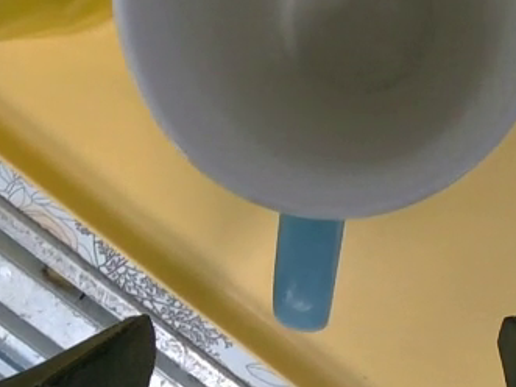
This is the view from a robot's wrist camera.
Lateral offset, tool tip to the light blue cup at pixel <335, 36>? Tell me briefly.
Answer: It comes to 2 mm to the right.
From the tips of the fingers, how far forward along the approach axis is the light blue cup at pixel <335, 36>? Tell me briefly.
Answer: It's 93 mm.
